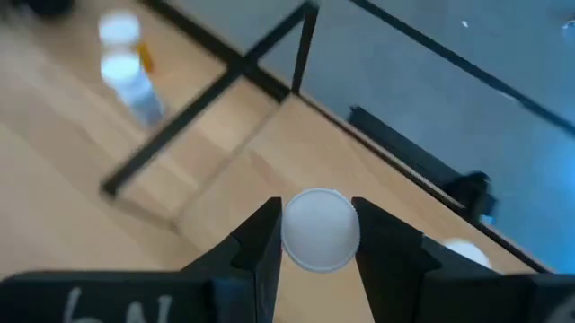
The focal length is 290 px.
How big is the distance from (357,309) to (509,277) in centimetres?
27.1

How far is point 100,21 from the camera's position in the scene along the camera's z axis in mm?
419

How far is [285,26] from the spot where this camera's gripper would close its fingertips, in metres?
0.160

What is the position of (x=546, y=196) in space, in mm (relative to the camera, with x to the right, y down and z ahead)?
(1198, 164, 1334)

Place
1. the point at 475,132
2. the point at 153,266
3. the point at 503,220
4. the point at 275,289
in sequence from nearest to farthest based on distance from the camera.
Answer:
the point at 275,289 < the point at 153,266 < the point at 503,220 < the point at 475,132

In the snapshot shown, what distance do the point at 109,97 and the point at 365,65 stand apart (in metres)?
1.339

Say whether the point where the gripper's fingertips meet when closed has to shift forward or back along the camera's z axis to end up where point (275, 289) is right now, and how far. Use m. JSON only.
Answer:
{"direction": "back", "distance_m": 0.020}

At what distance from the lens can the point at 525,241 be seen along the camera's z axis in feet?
4.099

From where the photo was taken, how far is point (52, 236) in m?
0.314

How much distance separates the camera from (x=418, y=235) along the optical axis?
0.240 feet

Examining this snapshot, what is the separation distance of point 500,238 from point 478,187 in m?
0.061

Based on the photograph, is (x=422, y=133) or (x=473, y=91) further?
(x=473, y=91)

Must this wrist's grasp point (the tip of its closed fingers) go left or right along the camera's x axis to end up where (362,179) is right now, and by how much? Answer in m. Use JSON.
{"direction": "right", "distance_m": 0.072}

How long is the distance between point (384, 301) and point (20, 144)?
44.3 cm

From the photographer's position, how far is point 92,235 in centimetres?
31.8

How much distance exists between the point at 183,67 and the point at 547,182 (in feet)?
5.523

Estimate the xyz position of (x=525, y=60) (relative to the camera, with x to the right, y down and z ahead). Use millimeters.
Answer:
(1313, -554, 1593)

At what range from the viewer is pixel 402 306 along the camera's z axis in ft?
0.216

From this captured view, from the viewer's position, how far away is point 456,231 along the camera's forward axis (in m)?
0.309

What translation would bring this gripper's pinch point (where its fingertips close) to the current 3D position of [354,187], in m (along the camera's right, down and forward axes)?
(0.062, 0.011, 0.208)

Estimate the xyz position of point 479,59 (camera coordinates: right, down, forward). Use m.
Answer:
(1.042, -0.550, 1.569)

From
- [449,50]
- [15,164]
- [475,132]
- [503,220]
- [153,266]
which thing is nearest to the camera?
[153,266]

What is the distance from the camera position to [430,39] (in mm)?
1588

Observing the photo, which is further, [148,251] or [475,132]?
[475,132]

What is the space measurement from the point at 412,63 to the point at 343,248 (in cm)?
165.7

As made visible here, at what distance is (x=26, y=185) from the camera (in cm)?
33.0

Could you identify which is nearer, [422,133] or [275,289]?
[275,289]
